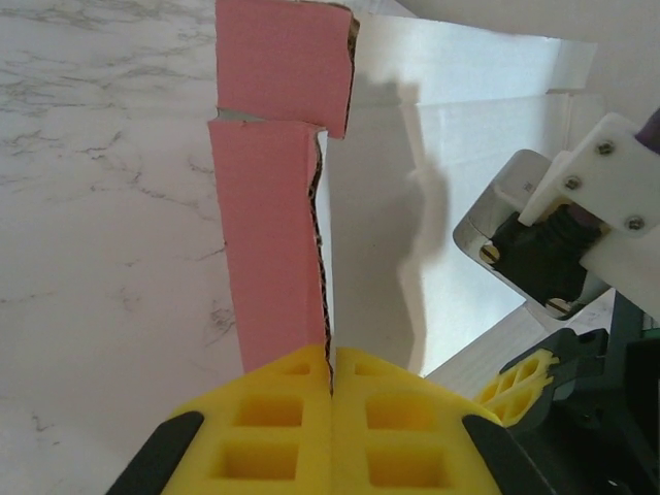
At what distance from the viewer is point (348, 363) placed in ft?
0.27

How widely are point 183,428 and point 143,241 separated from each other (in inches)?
5.99

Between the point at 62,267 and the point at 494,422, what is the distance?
17.8cm

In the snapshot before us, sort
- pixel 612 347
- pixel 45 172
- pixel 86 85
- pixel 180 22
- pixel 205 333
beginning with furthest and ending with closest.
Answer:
pixel 180 22
pixel 86 85
pixel 45 172
pixel 205 333
pixel 612 347

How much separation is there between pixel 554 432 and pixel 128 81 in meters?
0.30

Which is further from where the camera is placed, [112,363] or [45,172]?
[45,172]

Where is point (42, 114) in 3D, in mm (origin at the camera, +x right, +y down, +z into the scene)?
(-161, -73, 224)

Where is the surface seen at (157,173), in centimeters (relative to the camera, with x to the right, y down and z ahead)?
(-9.6, -4.0, 22.5)

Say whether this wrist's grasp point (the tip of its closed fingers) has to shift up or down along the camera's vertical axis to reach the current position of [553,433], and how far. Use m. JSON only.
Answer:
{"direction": "down", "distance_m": 0.025}

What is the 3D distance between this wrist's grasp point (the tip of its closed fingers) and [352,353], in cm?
1.1

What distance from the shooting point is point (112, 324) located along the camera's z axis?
16.3 centimetres

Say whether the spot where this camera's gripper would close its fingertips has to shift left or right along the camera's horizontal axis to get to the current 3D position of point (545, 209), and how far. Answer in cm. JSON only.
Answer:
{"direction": "right", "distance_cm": 4.9}

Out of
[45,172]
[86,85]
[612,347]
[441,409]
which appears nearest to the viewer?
[441,409]

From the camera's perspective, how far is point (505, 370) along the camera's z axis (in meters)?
0.17

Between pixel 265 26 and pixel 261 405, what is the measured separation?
0.07 meters

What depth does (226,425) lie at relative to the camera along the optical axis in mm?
61

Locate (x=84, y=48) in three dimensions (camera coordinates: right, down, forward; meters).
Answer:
(-0.170, -0.137, 0.278)

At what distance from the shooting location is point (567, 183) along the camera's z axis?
0.282 ft

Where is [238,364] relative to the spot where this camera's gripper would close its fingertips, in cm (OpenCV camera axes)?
(-3.9, 2.1, 7.5)

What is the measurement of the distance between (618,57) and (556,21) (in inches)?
3.79

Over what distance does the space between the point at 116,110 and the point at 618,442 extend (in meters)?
0.29

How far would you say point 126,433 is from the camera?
14.0 centimetres

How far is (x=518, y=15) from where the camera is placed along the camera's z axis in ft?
1.92

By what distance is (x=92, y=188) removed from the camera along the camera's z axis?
0.20 m

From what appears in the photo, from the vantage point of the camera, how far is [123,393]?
0.486 ft

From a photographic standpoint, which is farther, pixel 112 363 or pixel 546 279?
pixel 112 363

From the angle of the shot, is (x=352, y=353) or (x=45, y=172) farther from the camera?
(x=45, y=172)
